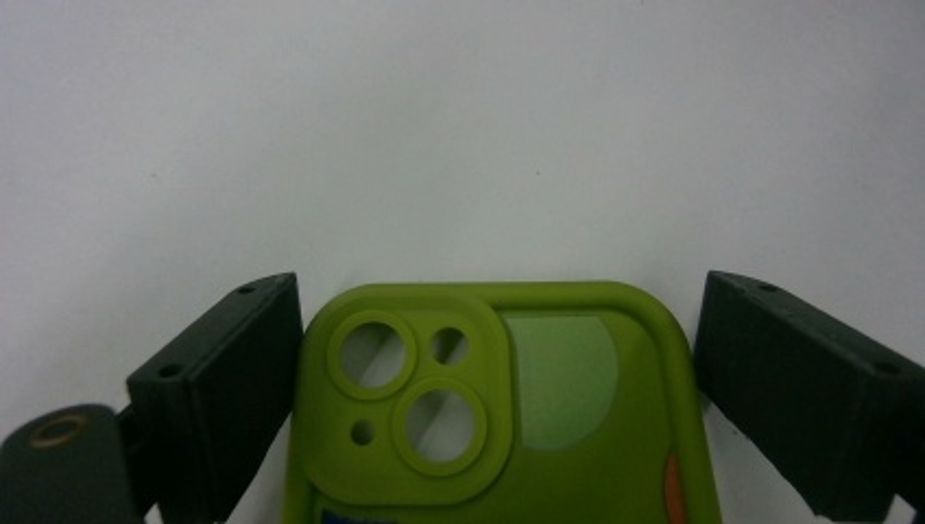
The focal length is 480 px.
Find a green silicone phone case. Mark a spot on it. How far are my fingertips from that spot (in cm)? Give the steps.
Where the fingertips would meet: pixel (502, 294), depth: about 11.4 cm
Green silicone phone case: pixel (498, 407), depth: about 7.9 cm
Forward = object depth - fingertip depth = 7.9 - 11.4 = -3.5 cm
Right of the fingertips: about -0.4 cm
Down from the fingertips: about 1.7 cm
Total distance = sqrt(forward^2 + right^2 + down^2) = sqrt((-3.5)^2 + (-0.4)^2 + 1.7^2) = 3.9 cm
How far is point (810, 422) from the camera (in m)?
0.061
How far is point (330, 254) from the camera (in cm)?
11.4
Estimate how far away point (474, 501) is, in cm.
7.6
